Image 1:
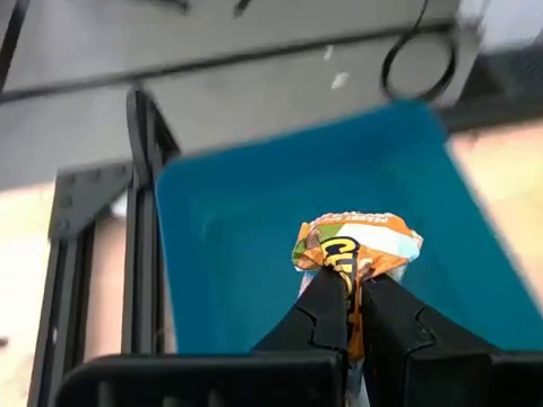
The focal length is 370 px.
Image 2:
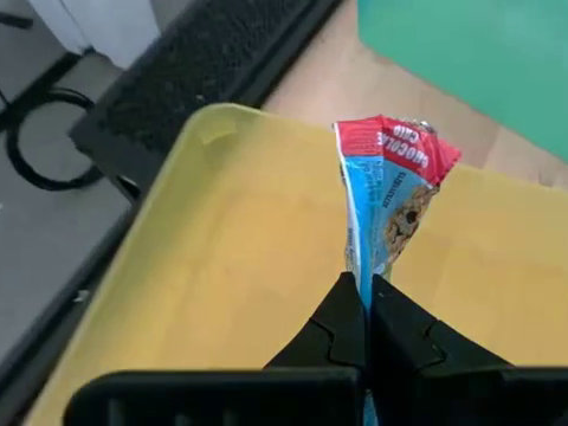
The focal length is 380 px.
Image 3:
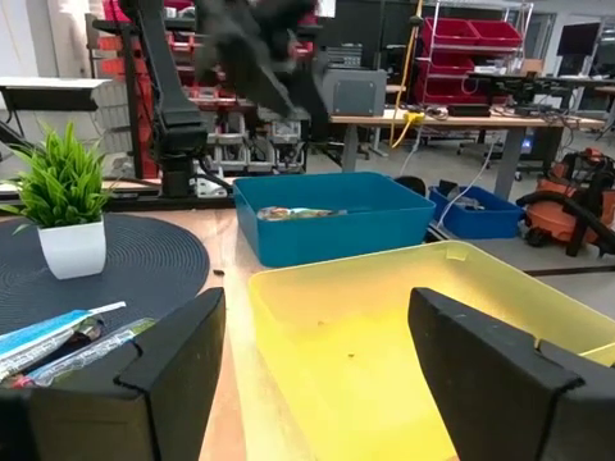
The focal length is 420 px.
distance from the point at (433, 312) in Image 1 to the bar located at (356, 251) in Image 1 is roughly 3.5 cm
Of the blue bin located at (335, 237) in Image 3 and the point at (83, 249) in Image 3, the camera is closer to the point at (83, 249) in Image 3.
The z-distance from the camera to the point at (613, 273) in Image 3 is 239.4 cm.
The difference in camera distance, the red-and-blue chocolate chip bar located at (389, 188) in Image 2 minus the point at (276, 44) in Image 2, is -18.5 cm.
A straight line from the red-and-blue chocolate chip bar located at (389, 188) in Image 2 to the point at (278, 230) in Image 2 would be 14.6 cm long.
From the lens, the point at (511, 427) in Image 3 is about 7.0 cm away.
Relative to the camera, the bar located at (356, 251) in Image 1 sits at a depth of 10.1 cm.
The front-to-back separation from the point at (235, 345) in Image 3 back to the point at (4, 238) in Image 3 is 15.2 cm.
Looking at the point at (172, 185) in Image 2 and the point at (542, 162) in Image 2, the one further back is the point at (542, 162) in Image 2.
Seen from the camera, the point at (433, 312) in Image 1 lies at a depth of 6.8 cm.
